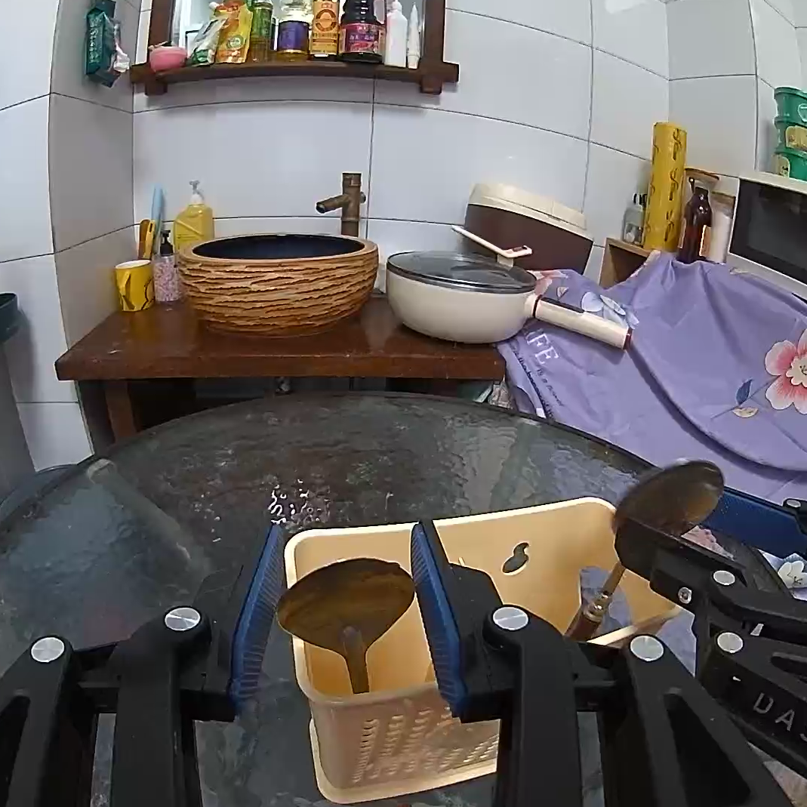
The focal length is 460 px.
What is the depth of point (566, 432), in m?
0.556
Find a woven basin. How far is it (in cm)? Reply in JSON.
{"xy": [282, 282], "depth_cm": 70.9}
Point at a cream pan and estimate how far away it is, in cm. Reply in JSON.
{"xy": [454, 297], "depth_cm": 72.7}
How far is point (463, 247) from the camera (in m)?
1.072
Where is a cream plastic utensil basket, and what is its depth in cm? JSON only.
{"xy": [534, 516], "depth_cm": 18.4}
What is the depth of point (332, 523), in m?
0.400
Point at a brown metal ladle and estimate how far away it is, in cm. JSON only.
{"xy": [346, 597], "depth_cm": 11.2}
